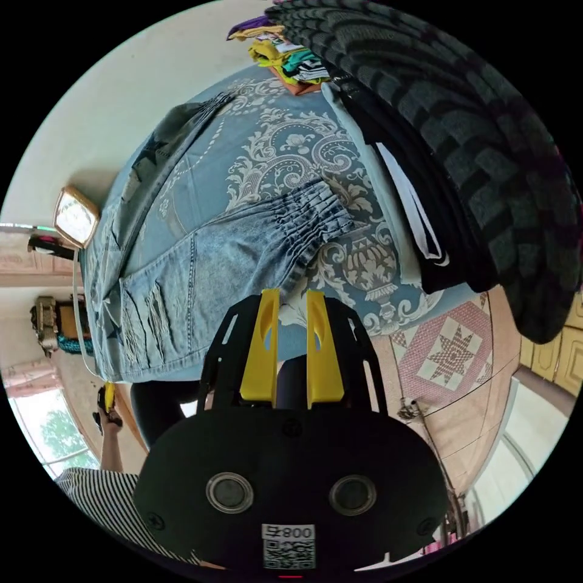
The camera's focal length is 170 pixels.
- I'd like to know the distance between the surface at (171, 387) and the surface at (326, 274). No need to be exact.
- Around 493 mm
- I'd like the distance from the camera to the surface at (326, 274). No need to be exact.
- Around 182 mm
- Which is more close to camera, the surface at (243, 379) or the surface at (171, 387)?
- The surface at (243, 379)
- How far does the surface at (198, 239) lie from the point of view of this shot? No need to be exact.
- Around 230 mm
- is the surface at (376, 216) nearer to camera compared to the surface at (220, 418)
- No
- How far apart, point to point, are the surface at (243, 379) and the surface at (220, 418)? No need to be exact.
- Around 20 mm
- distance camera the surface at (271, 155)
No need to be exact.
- Around 199 mm
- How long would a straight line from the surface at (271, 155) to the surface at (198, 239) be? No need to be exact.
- Around 166 mm
